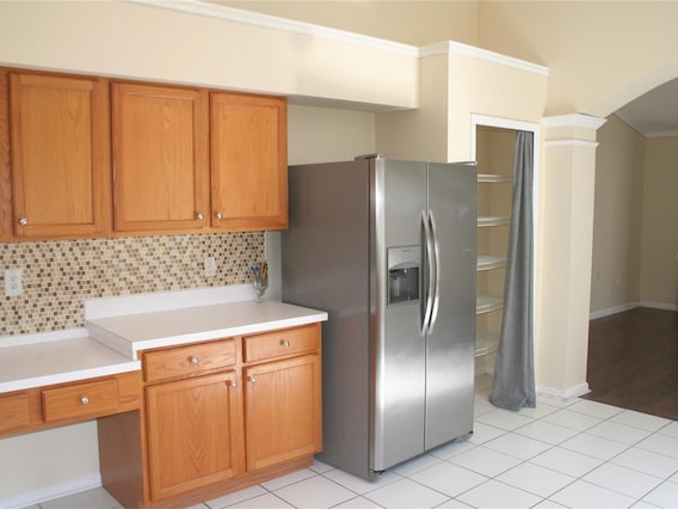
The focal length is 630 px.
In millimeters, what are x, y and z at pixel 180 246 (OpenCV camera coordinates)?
(-876, -43, 3477)

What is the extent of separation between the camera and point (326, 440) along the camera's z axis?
11.5ft

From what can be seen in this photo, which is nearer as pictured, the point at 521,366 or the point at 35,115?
the point at 35,115

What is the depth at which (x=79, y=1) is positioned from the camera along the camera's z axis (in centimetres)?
270

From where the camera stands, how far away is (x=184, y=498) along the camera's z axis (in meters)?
2.97

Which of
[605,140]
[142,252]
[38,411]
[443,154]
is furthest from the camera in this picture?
[605,140]

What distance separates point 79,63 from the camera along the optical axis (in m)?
2.72

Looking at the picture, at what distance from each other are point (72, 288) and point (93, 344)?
32 cm

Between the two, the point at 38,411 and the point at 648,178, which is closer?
the point at 38,411

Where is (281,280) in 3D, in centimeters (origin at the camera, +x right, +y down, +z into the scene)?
(-36, 16, 390)

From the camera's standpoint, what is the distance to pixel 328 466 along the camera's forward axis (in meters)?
3.51

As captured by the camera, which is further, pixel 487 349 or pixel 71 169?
pixel 487 349

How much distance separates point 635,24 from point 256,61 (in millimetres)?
2582

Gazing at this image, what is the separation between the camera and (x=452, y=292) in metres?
3.62

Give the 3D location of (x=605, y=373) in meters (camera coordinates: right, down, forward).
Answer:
(2.26, 1.01, 5.34)

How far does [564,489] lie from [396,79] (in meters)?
2.53

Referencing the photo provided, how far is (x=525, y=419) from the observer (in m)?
4.23

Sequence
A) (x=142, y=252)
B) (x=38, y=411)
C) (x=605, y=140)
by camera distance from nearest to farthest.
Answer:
1. (x=38, y=411)
2. (x=142, y=252)
3. (x=605, y=140)

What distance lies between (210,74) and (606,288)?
6.28 meters

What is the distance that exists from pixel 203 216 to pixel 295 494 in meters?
1.48

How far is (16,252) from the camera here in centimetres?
293

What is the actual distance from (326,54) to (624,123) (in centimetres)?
558

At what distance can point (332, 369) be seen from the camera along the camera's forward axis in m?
3.46
